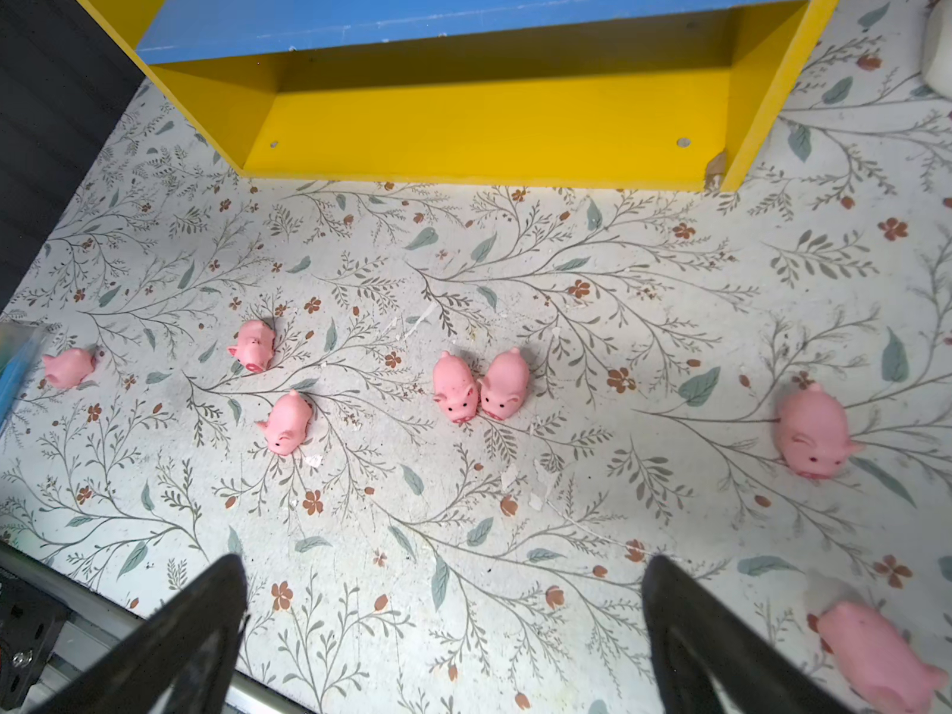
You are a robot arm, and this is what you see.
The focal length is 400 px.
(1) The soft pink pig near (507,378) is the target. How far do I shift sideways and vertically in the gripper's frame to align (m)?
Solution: Right by 0.047 m and down by 0.059 m
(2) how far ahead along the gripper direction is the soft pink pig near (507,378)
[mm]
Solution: 184 mm
